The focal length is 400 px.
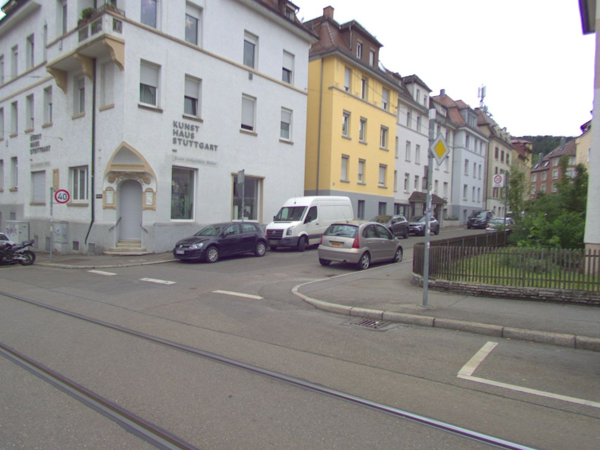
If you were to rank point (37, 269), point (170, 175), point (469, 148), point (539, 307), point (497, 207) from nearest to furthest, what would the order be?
point (539, 307)
point (37, 269)
point (170, 175)
point (469, 148)
point (497, 207)

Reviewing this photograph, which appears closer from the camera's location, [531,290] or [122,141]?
[531,290]

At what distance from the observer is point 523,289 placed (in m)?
7.59

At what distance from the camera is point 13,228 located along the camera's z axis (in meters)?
20.8

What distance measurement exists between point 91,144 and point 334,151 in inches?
621

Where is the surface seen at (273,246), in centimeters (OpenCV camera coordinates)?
(-126, 97, 1859)

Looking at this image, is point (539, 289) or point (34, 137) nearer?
point (539, 289)

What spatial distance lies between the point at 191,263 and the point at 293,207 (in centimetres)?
650

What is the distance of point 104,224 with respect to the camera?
1624 cm

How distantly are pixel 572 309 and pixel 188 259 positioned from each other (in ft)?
37.0

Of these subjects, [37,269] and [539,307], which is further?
[37,269]

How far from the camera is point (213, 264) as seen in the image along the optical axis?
47.3 ft

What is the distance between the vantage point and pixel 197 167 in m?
18.3

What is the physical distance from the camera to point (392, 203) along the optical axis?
34816 mm

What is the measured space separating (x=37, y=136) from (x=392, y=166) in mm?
26059

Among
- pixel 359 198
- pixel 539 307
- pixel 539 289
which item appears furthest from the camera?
pixel 359 198

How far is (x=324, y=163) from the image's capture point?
27645mm

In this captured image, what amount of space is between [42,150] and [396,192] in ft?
94.2

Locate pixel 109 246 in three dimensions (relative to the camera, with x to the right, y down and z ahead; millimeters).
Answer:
(-8033, 867, 16266)

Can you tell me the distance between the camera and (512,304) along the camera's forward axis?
729 cm

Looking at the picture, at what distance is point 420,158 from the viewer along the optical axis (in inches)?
1663

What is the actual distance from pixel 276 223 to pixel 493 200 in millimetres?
52285

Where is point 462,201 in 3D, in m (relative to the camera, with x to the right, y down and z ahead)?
(19.24, -2.78, 50.07)
